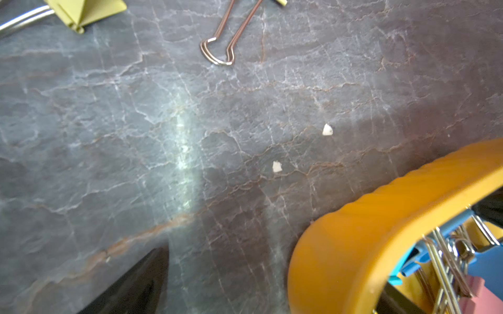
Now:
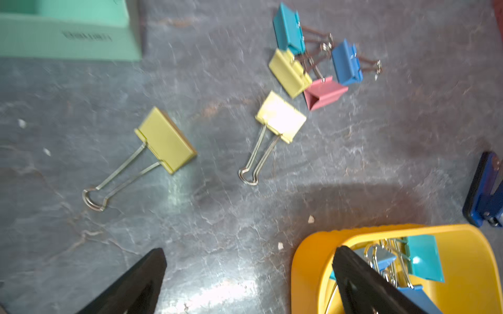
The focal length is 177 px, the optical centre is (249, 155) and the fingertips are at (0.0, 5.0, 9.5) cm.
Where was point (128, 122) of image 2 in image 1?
out of view
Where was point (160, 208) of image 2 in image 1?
[58, 89]
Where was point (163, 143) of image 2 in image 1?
out of view
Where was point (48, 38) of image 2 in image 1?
out of view
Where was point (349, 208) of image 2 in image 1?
[388, 118]
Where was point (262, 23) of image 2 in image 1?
out of view
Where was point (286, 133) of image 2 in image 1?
out of view
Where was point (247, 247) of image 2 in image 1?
[219, 164]
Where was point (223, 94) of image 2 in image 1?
out of view
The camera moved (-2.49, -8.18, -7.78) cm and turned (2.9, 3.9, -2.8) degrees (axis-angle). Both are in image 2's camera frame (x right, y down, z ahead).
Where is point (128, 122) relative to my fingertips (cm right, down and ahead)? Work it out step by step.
In image 1: out of view, so can't triangulate
Estimated depth ~ 17.1 cm
Right of the camera ~ -11.8 cm
Down from the camera ~ -3.0 cm
Offset = (right, down, depth) - fingertips = (-11.8, -3.0, 17.1) - (0.0, 5.0, 9.5) = (-11.8, -8.0, 7.6) cm
Is that point where the fingertips would close? no
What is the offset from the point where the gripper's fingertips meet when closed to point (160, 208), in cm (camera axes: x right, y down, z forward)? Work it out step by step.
In image 1: (58, 89)
Lens distortion: small
Corrected for the turn = (58, 89) rotated by (-2.9, -3.9, 2.8) degrees = (38, 84)
Parallax in y = 84 - 208 = -124 px
Pixels from centre = 84 - 155 = -71 px
Depth = (focal length * move down - pixels from centre * move ahead) / parallax = (177 * (-8.18) - (-71) * (-7.78)) / (-124) = (-1447.86 - 552.38) / (-124) = -2000.24 / (-124) = 16.1 cm
Right of the camera ~ -8.1 cm
Down from the camera ~ 4.5 cm
Offset = (right, down, depth) - fingertips = (-8.1, 4.5, 16.1) - (0.0, 5.0, 9.5) = (-8.1, -0.5, 6.6) cm
Is that point where the fingertips would close? no
